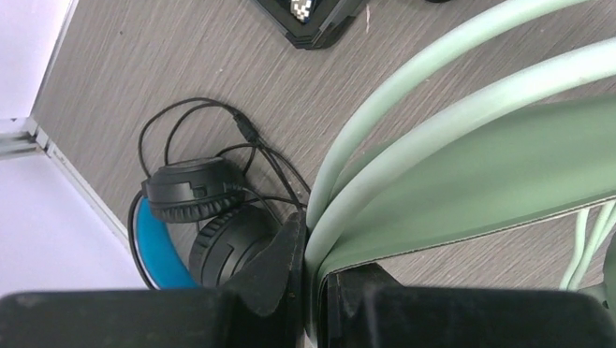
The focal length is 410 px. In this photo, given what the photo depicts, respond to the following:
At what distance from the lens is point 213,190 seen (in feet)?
1.317

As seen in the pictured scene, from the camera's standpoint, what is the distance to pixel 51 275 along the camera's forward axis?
56.0 centimetres

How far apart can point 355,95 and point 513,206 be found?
321 millimetres

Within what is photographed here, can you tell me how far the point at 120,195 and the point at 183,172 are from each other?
226mm

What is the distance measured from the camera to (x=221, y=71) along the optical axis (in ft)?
1.499

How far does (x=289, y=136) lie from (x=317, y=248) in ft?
1.137

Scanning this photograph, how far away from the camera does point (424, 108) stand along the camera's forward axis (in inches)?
14.49

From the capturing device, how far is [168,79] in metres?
0.492

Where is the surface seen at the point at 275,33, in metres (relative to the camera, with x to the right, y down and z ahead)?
(-0.033, -0.145, 0.418)

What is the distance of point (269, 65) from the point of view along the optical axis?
1.406ft

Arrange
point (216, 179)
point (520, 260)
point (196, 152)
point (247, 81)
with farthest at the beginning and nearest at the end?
point (196, 152) → point (247, 81) → point (216, 179) → point (520, 260)

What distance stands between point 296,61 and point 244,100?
0.077 meters

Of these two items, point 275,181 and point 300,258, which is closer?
point 300,258

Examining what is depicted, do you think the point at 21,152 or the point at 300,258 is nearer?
the point at 300,258

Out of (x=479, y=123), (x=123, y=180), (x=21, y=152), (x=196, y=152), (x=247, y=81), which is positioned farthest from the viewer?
(x=21, y=152)

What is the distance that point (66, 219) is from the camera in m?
0.635

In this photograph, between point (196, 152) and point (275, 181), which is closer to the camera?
point (275, 181)

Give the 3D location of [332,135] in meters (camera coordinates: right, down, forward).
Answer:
(0.026, -0.040, 0.414)

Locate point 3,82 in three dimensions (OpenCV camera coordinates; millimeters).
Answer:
(-427, -128, 576)

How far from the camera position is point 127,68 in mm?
519

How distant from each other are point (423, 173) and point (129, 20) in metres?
0.512

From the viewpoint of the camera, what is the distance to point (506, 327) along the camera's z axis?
3.4 centimetres

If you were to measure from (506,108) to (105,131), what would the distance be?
0.581m
